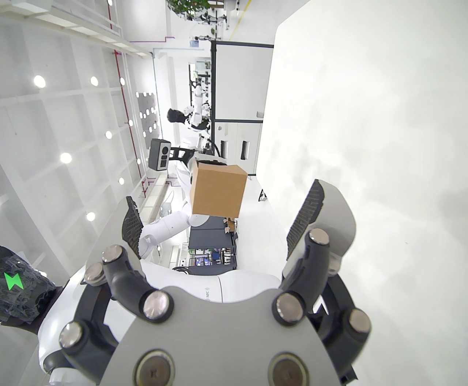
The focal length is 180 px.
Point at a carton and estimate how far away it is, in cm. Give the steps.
Position in the image: (217, 190)
Edges: (191, 186), (243, 192)
Size in pixels = √((243 - 191)² + (192 - 186)²) = 52 px
Real size ≈ 8.7 cm
Depth = focal length × real size / size in pixels = 180 × 8.7 / 52 = 30.1 cm
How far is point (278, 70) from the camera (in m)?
0.575
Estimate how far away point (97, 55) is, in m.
4.837
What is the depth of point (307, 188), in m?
0.423
